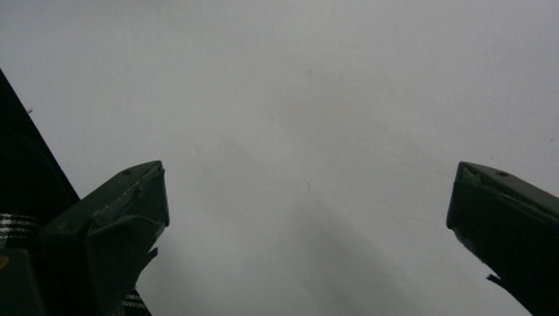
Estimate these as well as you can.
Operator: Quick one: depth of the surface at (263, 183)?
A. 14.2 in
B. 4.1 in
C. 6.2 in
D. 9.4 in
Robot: C.
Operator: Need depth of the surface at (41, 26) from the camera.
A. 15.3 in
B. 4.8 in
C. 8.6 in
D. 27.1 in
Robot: C.
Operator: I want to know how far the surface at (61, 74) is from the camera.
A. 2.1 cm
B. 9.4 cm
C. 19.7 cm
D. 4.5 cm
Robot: C.
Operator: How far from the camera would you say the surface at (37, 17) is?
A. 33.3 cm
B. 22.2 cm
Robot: B.
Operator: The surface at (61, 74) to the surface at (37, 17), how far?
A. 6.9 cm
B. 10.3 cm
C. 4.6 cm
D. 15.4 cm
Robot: A.
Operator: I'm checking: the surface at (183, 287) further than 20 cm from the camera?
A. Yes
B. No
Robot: B.
